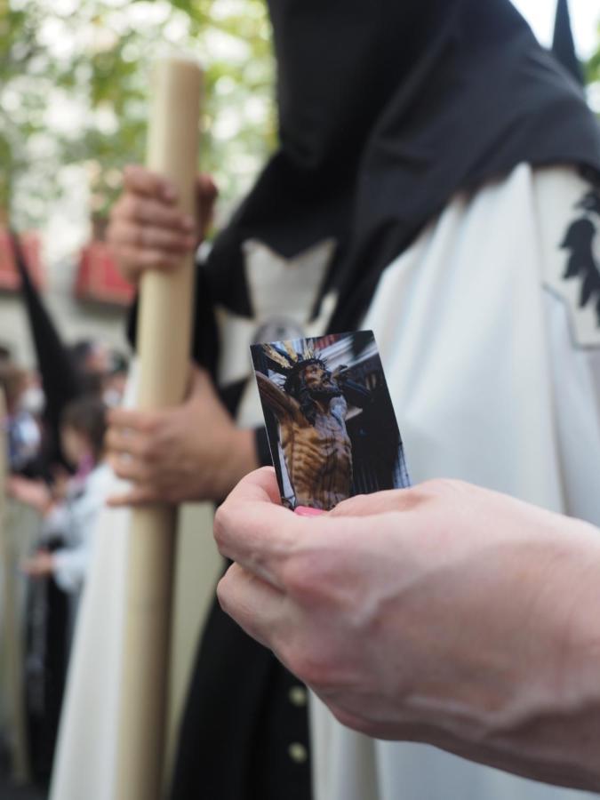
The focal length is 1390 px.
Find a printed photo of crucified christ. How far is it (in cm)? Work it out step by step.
Position in the image: (329, 418)
Edges: (304, 340), (352, 494)
Size in the image = sqrt((352 - 304)**2 + (494 - 340)**2) = 161 px
Actual size ~ 7.0 cm
Distance from the camera = focal length * actual size / size in the image = 1390 * 7.0 / 161 = 60.4 cm
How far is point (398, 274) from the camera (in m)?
0.884
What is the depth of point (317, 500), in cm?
60.1
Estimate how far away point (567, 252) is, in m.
0.826
